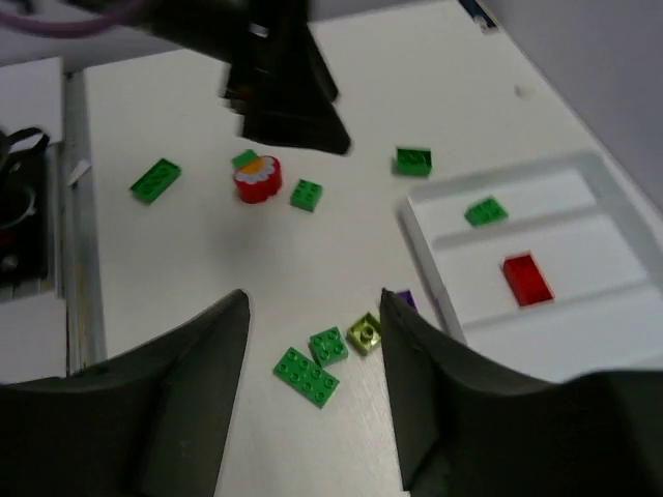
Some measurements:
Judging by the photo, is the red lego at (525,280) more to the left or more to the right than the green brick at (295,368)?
right
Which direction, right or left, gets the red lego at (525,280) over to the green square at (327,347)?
left
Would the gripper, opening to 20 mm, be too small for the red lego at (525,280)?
Yes.
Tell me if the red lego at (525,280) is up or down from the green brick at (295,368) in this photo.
up
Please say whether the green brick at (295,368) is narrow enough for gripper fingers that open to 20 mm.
No.
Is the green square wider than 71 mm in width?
No.
